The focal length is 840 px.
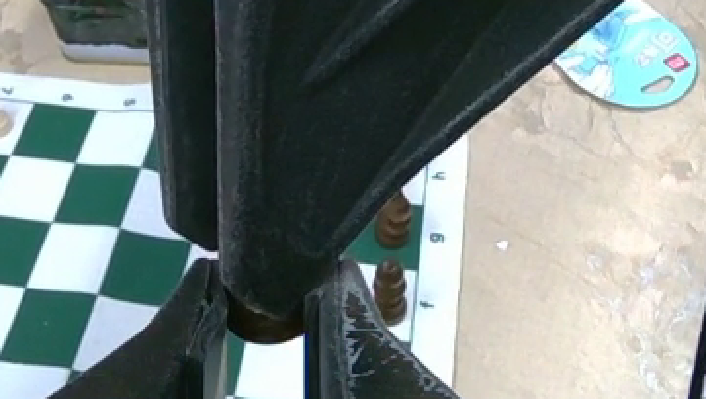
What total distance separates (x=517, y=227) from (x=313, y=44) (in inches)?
12.82

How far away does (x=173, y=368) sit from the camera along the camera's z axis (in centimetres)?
9.7

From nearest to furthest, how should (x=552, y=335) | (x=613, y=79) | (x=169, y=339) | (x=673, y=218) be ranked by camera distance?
(x=169, y=339), (x=552, y=335), (x=673, y=218), (x=613, y=79)

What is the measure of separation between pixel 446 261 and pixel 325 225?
11.46 inches

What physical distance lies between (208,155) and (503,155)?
1.101 ft

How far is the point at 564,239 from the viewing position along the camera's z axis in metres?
0.42

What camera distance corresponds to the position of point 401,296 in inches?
15.31

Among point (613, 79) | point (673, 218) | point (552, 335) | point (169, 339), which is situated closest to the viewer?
point (169, 339)

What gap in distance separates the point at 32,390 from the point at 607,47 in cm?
35.7

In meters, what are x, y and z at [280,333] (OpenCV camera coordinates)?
(-0.012, 0.021, 0.137)

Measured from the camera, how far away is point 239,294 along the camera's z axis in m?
0.12

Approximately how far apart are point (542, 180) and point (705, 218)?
82 mm

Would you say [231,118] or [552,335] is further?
[552,335]

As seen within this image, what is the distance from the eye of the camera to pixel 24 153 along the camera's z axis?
44.6 cm

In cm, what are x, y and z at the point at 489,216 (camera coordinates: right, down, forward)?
(6.9, 0.8, 42.8)

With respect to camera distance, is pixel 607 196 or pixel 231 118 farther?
pixel 607 196

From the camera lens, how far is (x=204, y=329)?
0.11 meters

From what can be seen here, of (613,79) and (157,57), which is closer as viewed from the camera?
(157,57)

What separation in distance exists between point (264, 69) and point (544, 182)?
349mm

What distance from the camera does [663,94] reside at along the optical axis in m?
0.47

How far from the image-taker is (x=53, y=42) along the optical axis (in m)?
0.49

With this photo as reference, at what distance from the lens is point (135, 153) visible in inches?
17.50

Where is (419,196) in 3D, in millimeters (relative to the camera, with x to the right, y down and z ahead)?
(34, -2, 433)
